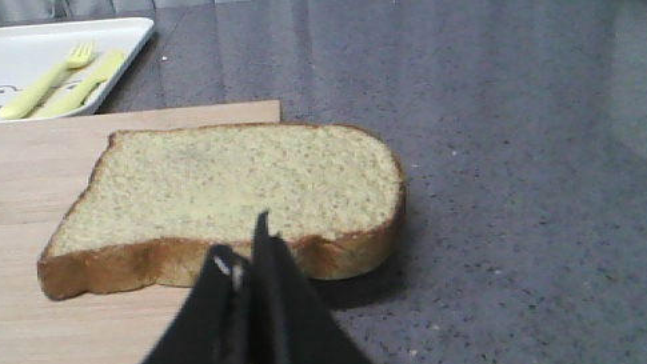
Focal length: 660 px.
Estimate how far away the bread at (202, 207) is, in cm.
26.9
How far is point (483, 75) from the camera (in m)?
0.464
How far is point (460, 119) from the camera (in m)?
0.399
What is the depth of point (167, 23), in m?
0.700
